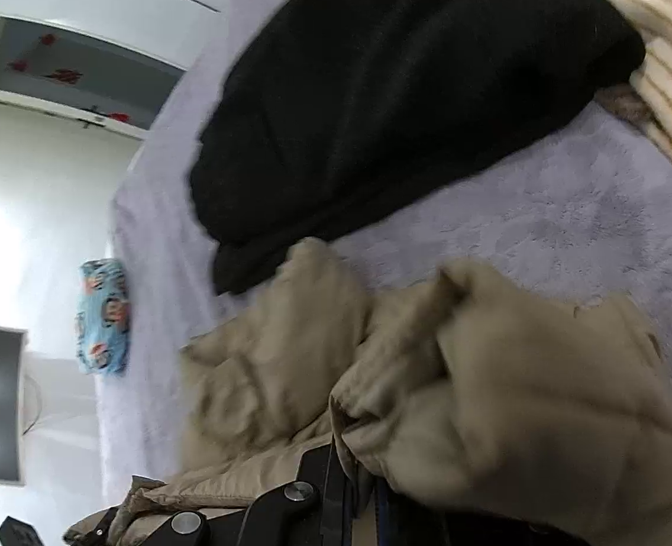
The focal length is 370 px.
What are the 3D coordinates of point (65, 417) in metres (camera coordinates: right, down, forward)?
(-1.266, 0.604, 1.213)

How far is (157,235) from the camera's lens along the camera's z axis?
699mm

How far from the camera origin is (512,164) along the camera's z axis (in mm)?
227

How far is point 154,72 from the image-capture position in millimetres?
2841

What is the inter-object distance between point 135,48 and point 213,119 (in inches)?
64.09

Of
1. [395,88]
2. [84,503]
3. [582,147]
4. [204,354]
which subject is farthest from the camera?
[84,503]

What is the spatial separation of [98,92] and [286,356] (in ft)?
10.985

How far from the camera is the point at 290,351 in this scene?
0.252 m

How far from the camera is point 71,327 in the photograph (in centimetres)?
150.2

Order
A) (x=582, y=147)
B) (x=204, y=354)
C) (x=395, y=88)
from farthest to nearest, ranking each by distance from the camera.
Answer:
(x=204, y=354) > (x=395, y=88) > (x=582, y=147)

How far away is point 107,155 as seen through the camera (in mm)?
2043

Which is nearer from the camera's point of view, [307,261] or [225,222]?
[307,261]

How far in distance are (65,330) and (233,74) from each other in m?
1.759

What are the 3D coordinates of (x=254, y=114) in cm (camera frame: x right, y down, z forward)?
(-8.6, -16.8, 34.7)

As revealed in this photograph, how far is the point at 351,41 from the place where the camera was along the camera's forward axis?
0.263m

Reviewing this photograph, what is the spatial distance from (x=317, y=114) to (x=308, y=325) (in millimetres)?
186

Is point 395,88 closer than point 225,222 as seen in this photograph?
Yes

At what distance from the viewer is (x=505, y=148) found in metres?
0.230

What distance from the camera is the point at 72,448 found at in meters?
1.153

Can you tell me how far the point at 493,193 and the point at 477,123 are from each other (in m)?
0.052

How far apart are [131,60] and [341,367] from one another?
387.8 centimetres

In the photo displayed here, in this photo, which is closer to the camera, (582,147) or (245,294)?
(582,147)

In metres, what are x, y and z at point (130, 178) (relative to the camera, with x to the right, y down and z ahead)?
(-0.579, -0.284, 0.877)
